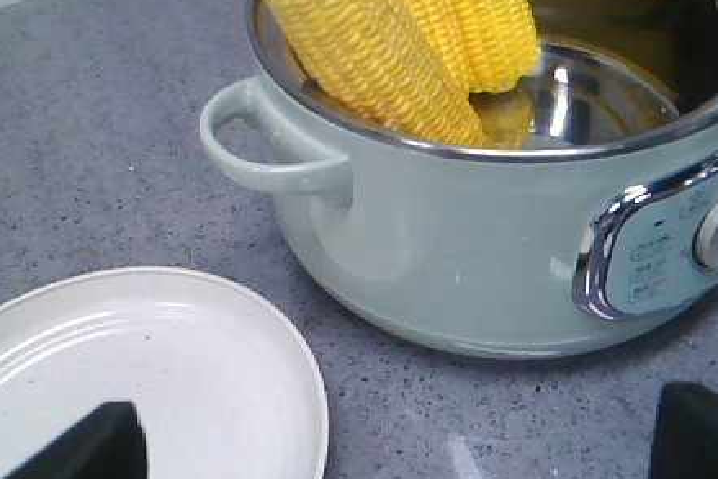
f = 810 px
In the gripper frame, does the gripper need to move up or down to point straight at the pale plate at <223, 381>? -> Down.
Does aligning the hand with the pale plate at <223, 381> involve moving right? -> Nope.
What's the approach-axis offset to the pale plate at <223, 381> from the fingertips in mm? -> 225 mm.
